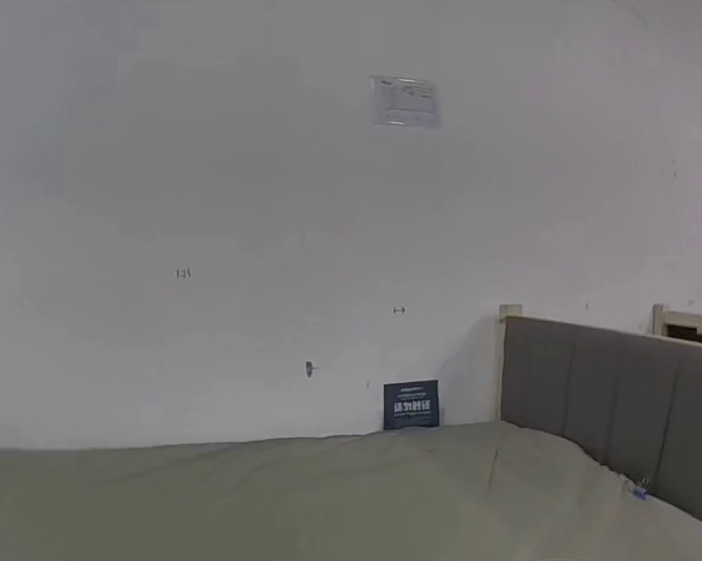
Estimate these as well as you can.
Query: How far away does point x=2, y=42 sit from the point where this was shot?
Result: roughly 100.5 cm
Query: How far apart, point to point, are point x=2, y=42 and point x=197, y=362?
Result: roughly 123.8 cm
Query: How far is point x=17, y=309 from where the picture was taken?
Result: roughly 101.6 cm
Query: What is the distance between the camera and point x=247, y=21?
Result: roughly 121.1 cm
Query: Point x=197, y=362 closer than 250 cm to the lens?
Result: yes
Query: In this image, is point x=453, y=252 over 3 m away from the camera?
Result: no
